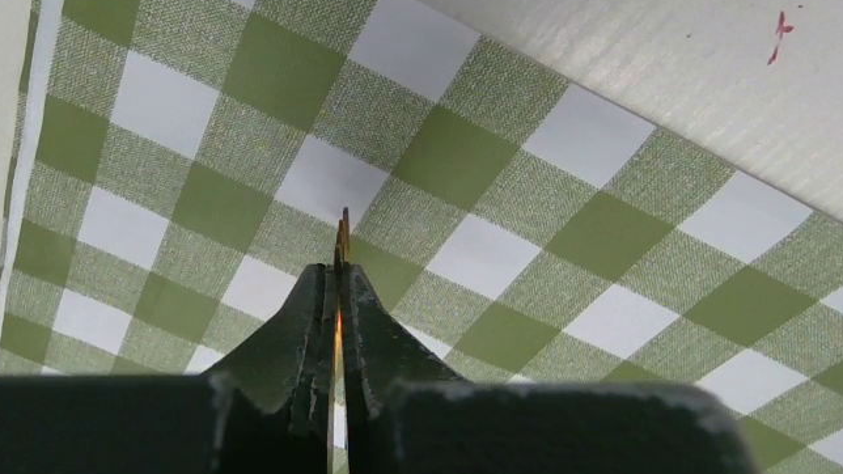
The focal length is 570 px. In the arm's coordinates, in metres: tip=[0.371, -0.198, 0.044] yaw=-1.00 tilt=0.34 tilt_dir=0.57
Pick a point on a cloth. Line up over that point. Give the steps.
Cloth: pixel (254, 94)
Going straight down, the gripper lands at: (340, 228)
Gap right in the image ≈ -0.023 m
Gap up in the image ≈ 0.041 m
Image right, in the arm's axes = (cos(yaw), sin(yaw)) = (cos(-1.00), sin(-1.00)) = (0.540, -0.841)
Image up, in the arm's axes = (-sin(yaw), cos(yaw)) = (0.841, 0.540)
Move = gap right × image right + gap up × image up = -0.023 × (0.540, -0.841) + 0.041 × (0.841, 0.540) = (0.022, 0.041) m
Goal = tip + move = (0.371, -0.198) + (0.022, 0.041) = (0.393, -0.157) m
Distance to move = √(0.022² + 0.041²) = 0.047 m
Already lined up (within 0.02 m)? 0.047 ≥ 0.02, so no
